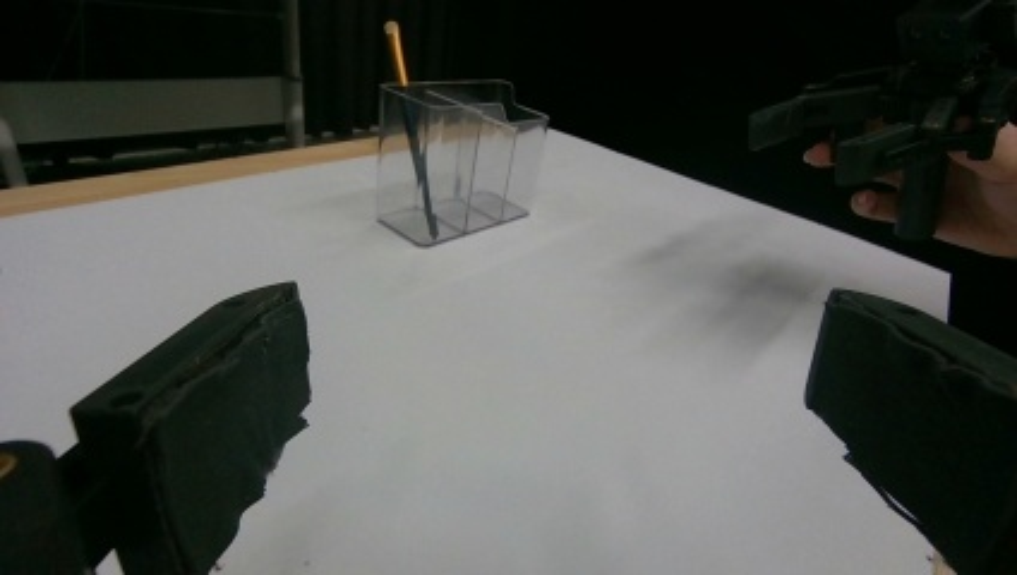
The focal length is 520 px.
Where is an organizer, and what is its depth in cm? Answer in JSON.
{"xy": [461, 137], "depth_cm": 35.7}
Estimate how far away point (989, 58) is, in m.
0.296
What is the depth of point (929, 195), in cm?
35.0
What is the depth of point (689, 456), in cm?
24.8
